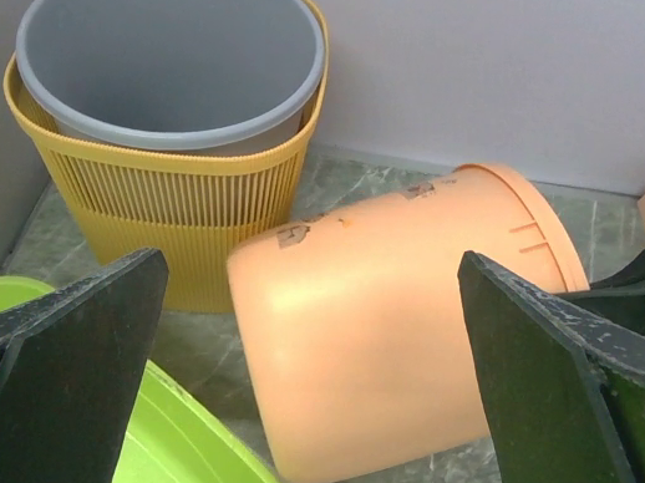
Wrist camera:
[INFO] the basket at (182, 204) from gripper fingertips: 30.6 cm
